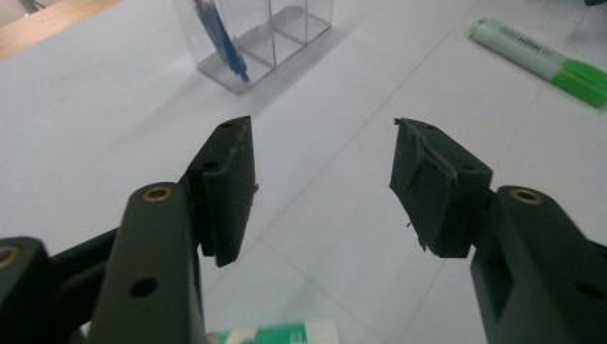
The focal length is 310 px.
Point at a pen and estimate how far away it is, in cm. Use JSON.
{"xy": [580, 79], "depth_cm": 23.9}
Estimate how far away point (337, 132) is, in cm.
22.9
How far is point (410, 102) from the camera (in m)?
0.24
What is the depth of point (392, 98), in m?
0.25
